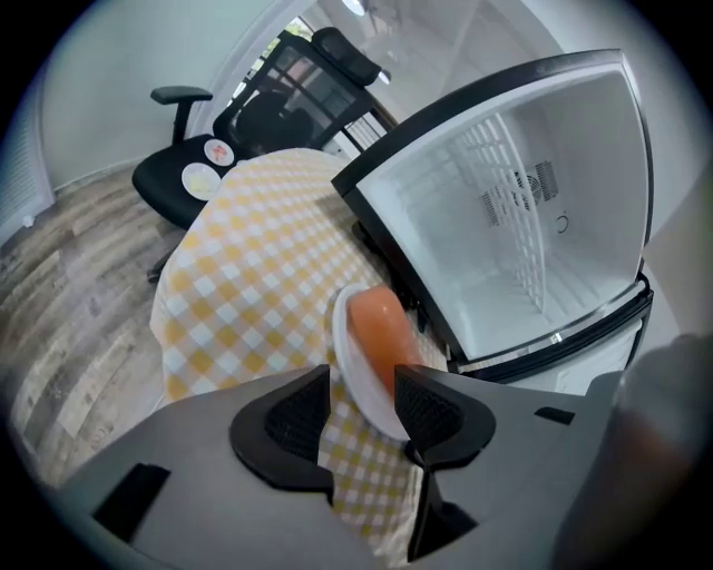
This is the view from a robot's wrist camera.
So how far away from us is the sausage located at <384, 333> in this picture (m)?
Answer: The sausage located at <384, 333> sits about 0.130 meters away.
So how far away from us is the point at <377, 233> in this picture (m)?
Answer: The point at <377, 233> sits about 0.189 meters away.
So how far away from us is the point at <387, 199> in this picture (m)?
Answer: The point at <387, 199> sits about 0.192 meters away.
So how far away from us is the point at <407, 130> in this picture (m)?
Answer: The point at <407, 130> sits about 0.119 meters away.
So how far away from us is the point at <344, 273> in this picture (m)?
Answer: The point at <344, 273> sits about 0.184 meters away.
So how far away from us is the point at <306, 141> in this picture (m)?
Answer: The point at <306, 141> sits about 0.636 meters away.
